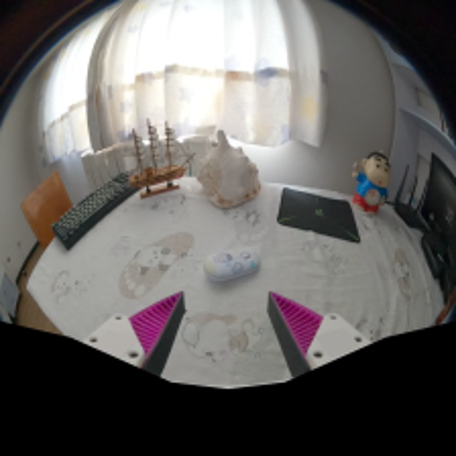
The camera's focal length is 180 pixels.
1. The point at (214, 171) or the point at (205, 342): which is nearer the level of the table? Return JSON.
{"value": "point at (205, 342)"}
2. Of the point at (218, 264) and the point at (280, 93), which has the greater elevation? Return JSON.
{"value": "point at (280, 93)"}
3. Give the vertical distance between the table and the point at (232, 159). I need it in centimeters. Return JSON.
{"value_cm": 12.1}
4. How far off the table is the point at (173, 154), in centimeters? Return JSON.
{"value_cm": 11.6}
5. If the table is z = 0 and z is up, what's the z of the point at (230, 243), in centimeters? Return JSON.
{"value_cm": 0.0}
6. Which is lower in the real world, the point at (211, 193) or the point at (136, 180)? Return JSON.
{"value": "point at (211, 193)"}
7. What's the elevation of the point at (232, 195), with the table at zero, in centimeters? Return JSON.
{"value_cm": 3.4}
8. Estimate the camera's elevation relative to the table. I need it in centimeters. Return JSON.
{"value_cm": 27.2}
